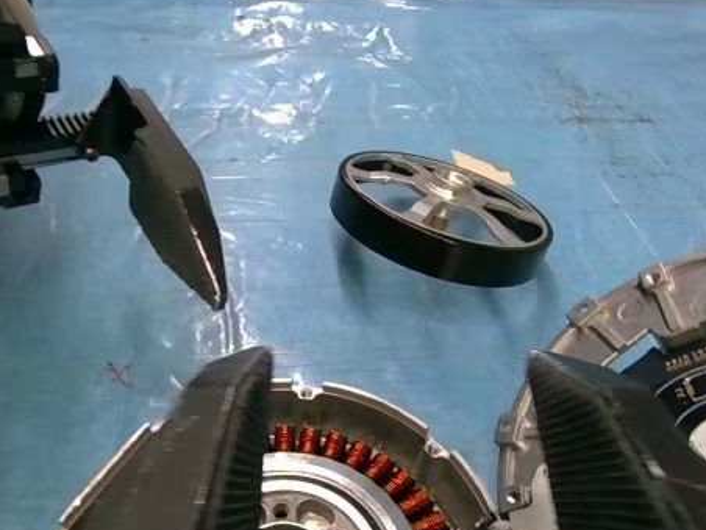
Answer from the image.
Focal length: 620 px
At what distance from the camera does the spot at pixel (x=35, y=22) appear (centimetres)? Reply in plain English.
Answer:
About 17.1 cm from the camera.
At what distance from the camera does the spot at pixel (x=536, y=311) appear (centimetres)? Reply in plain English.
Answer:
About 23.0 cm from the camera.
At what distance from the camera does the spot at pixel (x=370, y=128) appear (centimetres)? Reply in plain English.
Answer:
About 32.8 cm from the camera.
At what distance from the camera does the spot at pixel (x=178, y=39) appear (centimetres)? Reply in plain English.
Answer:
About 39.5 cm from the camera.
